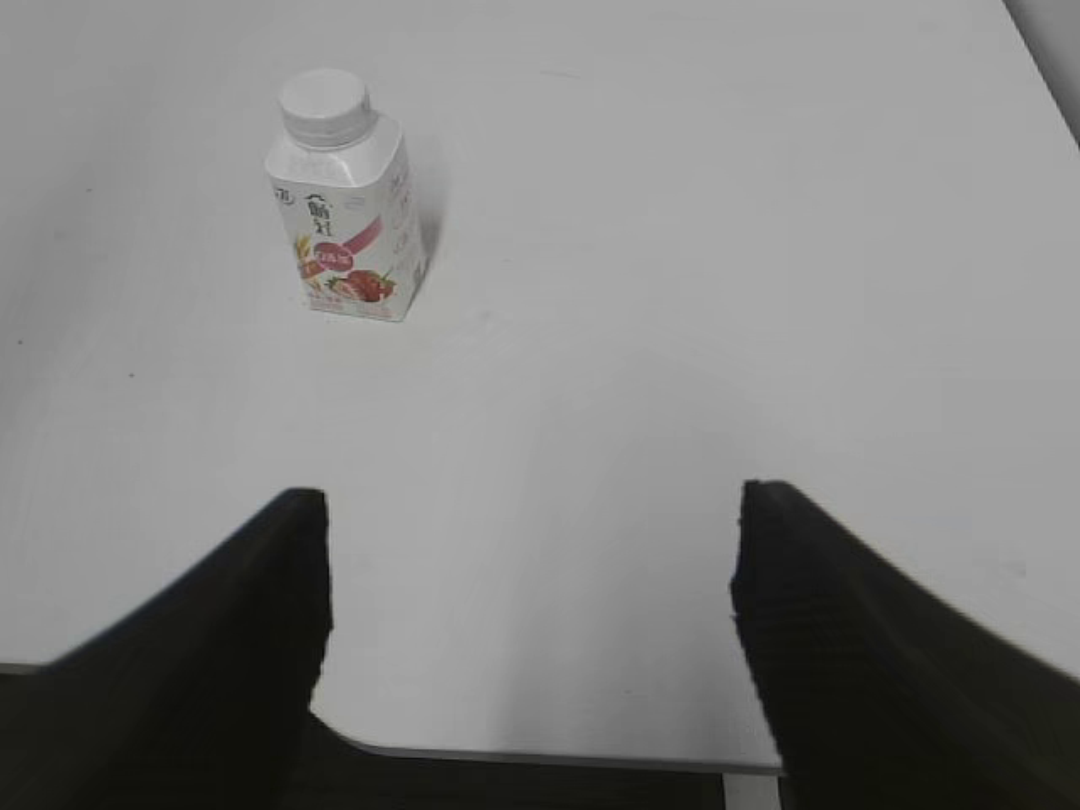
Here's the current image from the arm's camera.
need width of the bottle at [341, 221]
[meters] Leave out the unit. 0.064
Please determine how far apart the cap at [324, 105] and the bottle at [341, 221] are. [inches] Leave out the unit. 2.0
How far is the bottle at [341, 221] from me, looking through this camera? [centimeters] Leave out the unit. 38.5
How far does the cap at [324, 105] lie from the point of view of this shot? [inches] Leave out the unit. 14.2
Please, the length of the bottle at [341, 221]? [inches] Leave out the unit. 5.1
